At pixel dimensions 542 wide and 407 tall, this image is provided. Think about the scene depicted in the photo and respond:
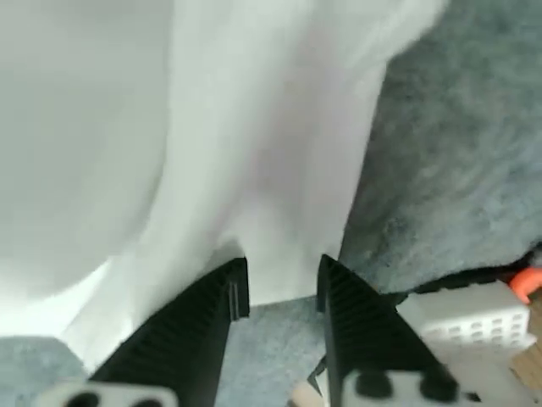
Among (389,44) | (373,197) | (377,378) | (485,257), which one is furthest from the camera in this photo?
(485,257)

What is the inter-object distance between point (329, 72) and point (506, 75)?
55 millimetres

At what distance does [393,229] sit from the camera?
13.8cm

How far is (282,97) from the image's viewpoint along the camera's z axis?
98mm

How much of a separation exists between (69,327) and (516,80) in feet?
0.52

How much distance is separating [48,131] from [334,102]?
7.0 centimetres

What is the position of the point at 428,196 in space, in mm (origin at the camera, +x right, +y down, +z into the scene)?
(55, -3, 132)

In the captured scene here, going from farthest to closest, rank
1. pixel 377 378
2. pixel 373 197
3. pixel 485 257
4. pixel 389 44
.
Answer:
pixel 485 257 → pixel 373 197 → pixel 389 44 → pixel 377 378

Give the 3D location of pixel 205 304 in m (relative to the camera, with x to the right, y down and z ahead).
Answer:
(-0.018, 0.028, 0.106)

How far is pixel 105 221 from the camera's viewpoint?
106 mm

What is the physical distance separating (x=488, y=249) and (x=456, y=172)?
0.167ft

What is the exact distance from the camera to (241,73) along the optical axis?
9.2cm

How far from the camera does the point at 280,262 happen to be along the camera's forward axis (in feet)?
0.41

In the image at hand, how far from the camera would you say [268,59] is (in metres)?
0.09

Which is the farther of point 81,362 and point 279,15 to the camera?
point 81,362

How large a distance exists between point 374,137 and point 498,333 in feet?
0.39

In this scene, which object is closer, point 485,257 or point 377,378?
point 377,378

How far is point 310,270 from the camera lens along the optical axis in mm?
131

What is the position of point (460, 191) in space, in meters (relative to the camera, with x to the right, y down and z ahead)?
(0.067, -0.005, 0.134)

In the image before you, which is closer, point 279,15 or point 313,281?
point 279,15

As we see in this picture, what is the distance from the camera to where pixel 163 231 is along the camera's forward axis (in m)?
0.11

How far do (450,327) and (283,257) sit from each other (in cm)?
8.3

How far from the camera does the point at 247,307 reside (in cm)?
12.1
